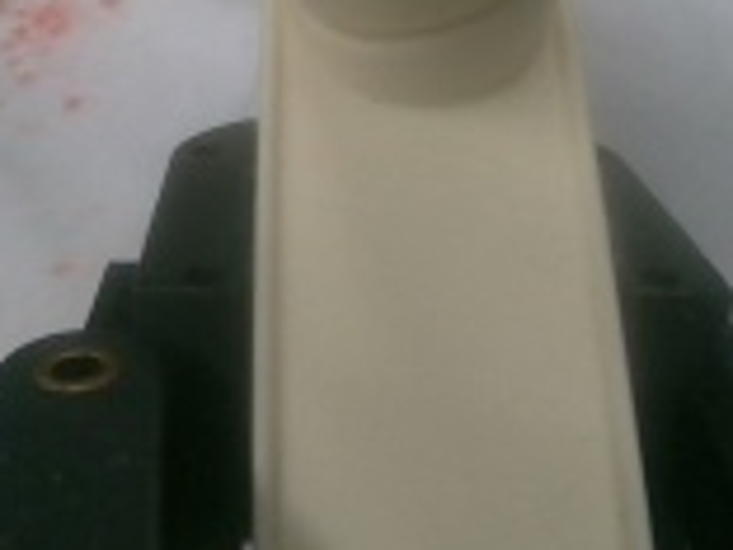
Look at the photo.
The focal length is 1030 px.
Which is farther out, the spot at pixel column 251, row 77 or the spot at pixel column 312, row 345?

spot at pixel column 251, row 77

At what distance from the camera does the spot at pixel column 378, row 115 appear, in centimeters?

9.0

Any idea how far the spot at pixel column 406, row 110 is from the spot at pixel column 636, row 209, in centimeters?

2.3

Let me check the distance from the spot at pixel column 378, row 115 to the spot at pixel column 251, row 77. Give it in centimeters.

14.0

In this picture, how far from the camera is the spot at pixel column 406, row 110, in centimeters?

9.0

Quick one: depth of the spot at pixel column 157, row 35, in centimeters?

23.8

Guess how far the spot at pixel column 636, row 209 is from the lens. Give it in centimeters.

9.3

